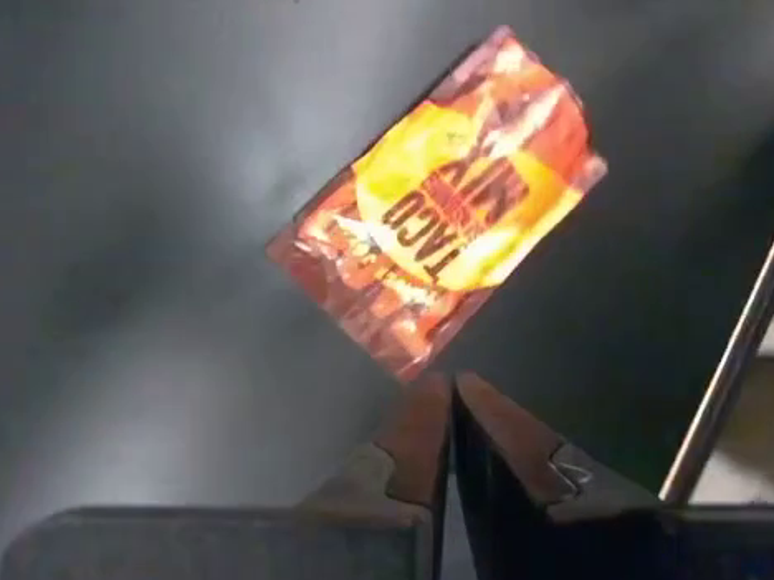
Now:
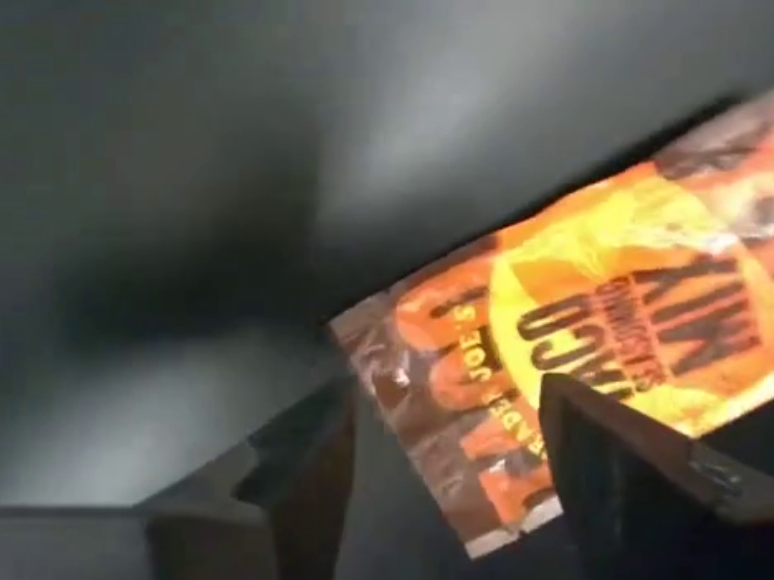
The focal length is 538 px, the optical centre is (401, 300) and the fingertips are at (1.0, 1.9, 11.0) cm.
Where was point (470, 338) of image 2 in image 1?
[355, 238]
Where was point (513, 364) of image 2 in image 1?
[388, 247]
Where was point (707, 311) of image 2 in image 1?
[491, 179]
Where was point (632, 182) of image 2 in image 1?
[422, 114]
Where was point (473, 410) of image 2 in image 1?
[373, 285]
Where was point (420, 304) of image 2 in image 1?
[319, 224]
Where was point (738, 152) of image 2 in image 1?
[478, 80]
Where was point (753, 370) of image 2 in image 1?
[533, 210]
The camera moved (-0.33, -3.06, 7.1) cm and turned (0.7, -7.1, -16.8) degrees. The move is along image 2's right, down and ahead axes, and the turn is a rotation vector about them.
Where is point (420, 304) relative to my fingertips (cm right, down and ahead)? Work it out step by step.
Same point in image 1: (319, 224)
Lens distortion: small
Without the rotation = (319, 224) rotated by (-0.7, 7.1, 16.8) degrees = (410, 221)
Shift in y = 221 − 304 = -83 px
Pixels from centre = 221 − 300 = -79 px
Depth = (focal length × move down − pixels from centre × move ahead) / shift = (538 × (-3.06) − (-79) × 7.1) / (-83) = (-1646.28 − (-560.9)) / (-83) = -1085.38 / (-83) = 13.1 cm
Right of the camera = (x − centre x) × depth / focal length = (420 − 401) × 13.1 / 538 = 0.5 cm
Down from the camera = (y − centre y) × depth / focal length = (304 − 300) × 13.1 / 538 = 0.1 cm
From the fingertips = (right, down, depth) − fingertips = (0.5, 0.1, 13.1) − (1.0, 1.9, 11.0) = (-0.5, -1.8, 2.1) cm
If I closed now, would that point be between the fingertips? no
